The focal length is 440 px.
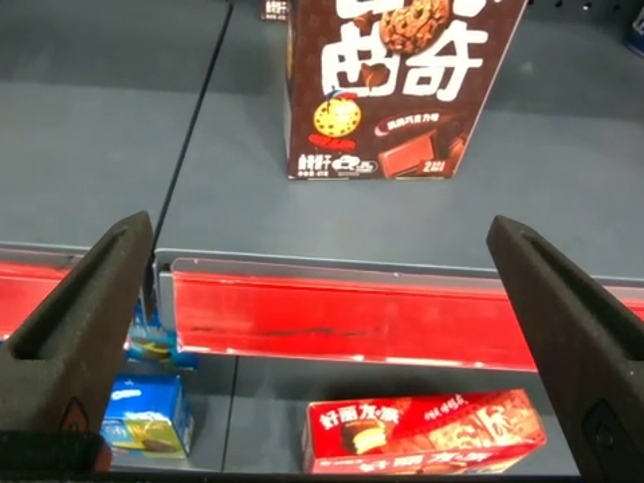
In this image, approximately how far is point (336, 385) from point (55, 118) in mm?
469

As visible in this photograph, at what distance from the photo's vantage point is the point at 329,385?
0.592 metres

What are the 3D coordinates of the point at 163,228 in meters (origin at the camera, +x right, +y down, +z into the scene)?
(-0.077, -0.006, 0.207)

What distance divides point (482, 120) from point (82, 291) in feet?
0.862

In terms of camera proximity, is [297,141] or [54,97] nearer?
[297,141]

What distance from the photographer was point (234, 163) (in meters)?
0.240

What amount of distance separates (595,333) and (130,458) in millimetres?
551

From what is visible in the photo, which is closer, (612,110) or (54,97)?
(54,97)

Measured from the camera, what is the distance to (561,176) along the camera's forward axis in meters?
0.256

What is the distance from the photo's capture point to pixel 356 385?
1.950 ft

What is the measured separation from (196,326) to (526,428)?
16.30 inches

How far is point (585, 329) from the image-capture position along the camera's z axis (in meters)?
0.087

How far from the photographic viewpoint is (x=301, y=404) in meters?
0.575

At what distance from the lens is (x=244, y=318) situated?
8.00 inches

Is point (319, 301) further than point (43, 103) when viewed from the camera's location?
No

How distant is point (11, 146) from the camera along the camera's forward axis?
0.233m

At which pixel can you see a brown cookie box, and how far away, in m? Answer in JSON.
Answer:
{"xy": [395, 81], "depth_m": 0.197}

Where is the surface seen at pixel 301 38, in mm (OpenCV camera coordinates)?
(-9, -83, 179)
